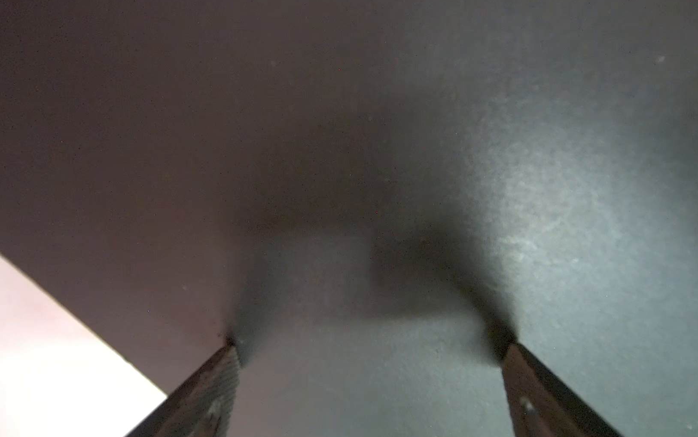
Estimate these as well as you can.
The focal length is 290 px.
the point at <582, 430> z-depth (cm) = 6.2
camera-to-point at <681, 192> distance (cm) = 6.6
the point at <382, 104> camera range (cm) = 6.1
depth reading for the point at <304, 178> (cm) = 7.0
lens-to-point at <484, 311> distance (cm) = 8.7
the point at <394, 278> z distance from camera (cm) = 8.3
depth reading for the point at <128, 320> (cm) = 9.5
